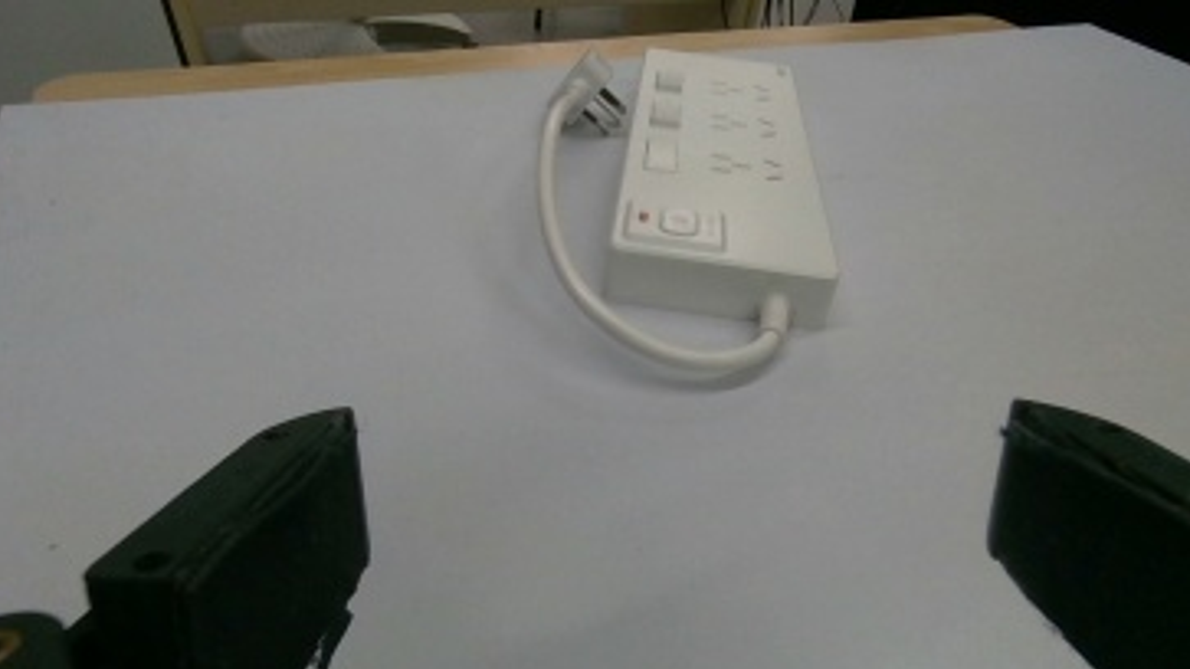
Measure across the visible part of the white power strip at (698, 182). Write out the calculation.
Actual size ≈ 8.4 cm
Edges: (623, 172), (821, 200)
Apparent size = √((821 − 623)² + (200 − 172)²) = 200 px
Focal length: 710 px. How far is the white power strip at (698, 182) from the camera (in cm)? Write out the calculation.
Distance from the camera = focal length × actual size ÷ apparent size = 710 × 8.4 ÷ 200 = 29.8 cm
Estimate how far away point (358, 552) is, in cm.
8.9
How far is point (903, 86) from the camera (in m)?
0.474
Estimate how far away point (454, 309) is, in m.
0.263
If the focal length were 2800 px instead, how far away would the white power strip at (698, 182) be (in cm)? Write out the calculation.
Distance from the camera = focal length × actual size ÷ apparent size = 2800 × 8.4 ÷ 200 = 117.6 cm
